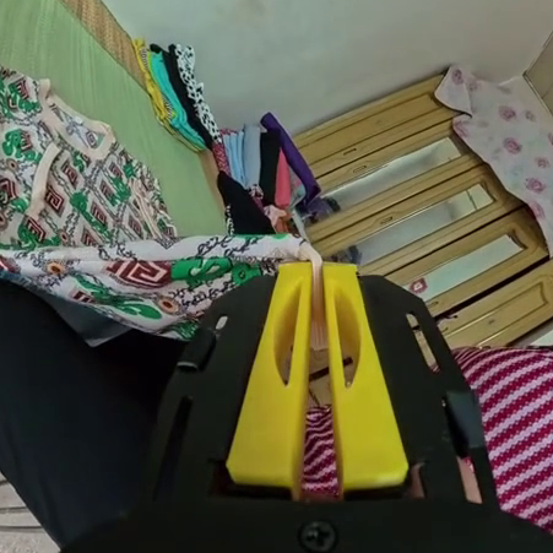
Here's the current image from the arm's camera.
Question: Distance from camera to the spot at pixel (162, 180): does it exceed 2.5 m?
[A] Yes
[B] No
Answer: [B]

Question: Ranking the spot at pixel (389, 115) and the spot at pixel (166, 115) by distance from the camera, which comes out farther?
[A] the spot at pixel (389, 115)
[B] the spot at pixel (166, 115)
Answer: [A]

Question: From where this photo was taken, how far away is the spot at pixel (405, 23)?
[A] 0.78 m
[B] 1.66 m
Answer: [B]

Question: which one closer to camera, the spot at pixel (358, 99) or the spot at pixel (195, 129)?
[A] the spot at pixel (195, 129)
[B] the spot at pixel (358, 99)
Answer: [A]

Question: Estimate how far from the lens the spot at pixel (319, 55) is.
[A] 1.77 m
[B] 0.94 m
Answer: [A]

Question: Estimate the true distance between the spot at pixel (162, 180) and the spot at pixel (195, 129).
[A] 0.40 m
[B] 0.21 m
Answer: [A]

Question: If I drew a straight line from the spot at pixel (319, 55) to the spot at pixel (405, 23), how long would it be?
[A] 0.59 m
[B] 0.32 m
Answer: [A]

